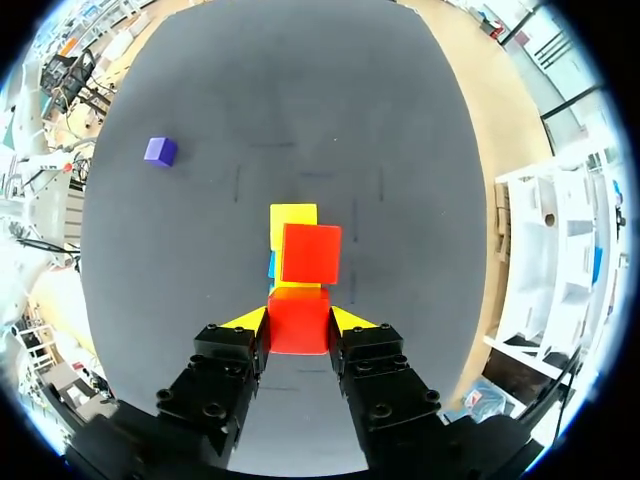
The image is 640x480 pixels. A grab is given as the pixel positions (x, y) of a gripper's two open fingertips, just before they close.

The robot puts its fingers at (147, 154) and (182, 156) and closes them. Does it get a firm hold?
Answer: Yes

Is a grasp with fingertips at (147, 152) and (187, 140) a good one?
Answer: Yes

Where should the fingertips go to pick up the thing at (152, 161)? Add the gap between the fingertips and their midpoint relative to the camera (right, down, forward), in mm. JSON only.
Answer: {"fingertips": [[152, 171], [178, 139]], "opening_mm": 55, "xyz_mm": [-184, -100, 216]}

